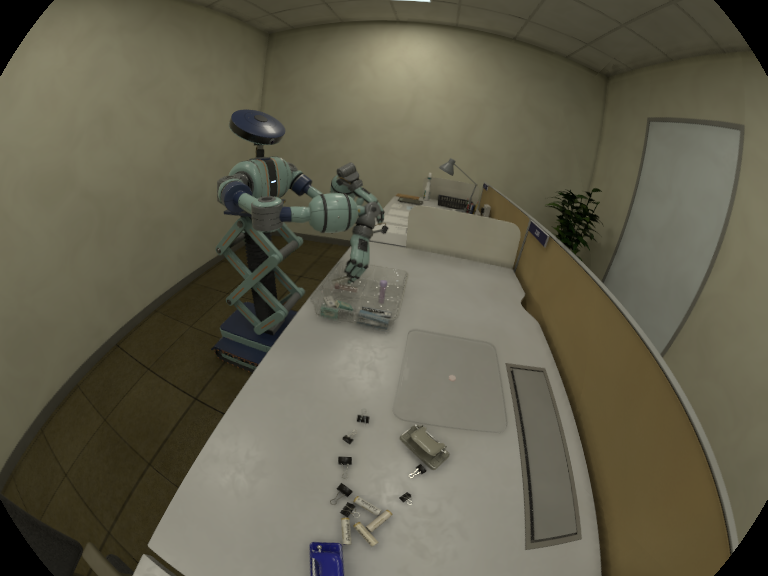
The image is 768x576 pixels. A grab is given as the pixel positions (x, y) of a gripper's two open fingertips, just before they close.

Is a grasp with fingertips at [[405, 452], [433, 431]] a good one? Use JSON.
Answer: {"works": true}

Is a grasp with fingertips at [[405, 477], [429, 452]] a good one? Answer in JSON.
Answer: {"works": false, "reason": "finger_hits_object"}

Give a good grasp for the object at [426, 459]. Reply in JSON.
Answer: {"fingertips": [[408, 455], [436, 438]]}

